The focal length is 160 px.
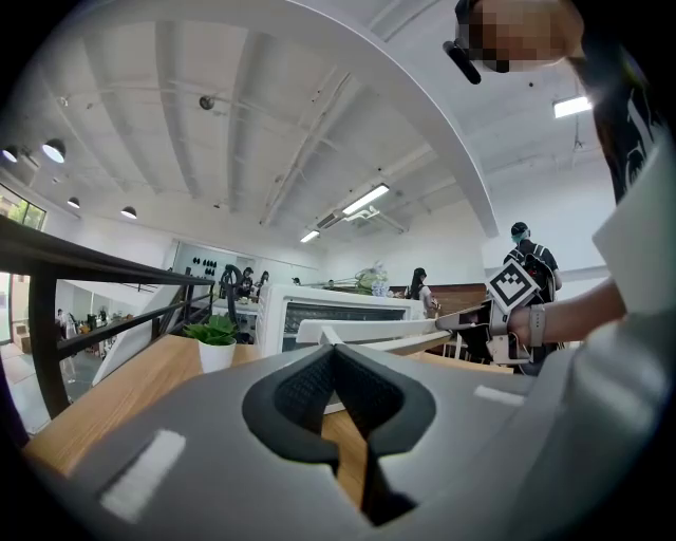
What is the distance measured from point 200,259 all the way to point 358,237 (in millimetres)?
5769

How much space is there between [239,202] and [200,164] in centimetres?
175.6

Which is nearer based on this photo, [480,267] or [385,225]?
[480,267]

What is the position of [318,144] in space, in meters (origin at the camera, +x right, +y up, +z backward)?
(-0.277, 2.197, -2.413)

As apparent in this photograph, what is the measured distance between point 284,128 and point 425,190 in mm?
2949

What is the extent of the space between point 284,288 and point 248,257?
579.6 centimetres

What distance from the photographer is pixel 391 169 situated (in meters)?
2.61

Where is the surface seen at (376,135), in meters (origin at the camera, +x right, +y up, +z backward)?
(0.684, 2.127, -2.091)

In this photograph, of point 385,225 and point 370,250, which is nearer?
point 385,225

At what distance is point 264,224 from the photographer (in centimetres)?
541.9

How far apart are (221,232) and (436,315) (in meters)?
6.59

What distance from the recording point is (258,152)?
2.69 m

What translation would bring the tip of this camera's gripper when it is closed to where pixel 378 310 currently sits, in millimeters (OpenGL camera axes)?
(100, -50, -262)

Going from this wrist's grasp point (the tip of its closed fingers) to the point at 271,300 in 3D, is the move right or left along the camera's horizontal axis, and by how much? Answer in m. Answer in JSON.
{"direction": "left", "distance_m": 0.107}

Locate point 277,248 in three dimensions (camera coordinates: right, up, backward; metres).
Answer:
(-2.105, 0.697, -5.692)

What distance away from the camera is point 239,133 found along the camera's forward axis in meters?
2.20

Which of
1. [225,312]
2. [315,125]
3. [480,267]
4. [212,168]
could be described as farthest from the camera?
[212,168]

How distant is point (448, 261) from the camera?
2.82m

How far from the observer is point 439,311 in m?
2.76

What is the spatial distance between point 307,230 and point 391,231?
9.789 ft

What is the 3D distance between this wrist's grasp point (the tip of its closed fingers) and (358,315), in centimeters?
24.7

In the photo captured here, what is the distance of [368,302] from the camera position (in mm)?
336

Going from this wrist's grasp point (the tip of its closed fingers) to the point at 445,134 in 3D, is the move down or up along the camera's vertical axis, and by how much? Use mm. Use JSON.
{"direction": "up", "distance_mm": 1000}

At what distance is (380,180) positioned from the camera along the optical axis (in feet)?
9.26

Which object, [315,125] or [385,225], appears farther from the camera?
[385,225]

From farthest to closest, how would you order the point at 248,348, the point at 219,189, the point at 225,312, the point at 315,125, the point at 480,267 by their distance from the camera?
the point at 219,189
the point at 480,267
the point at 315,125
the point at 225,312
the point at 248,348

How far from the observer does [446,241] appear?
2.92 metres
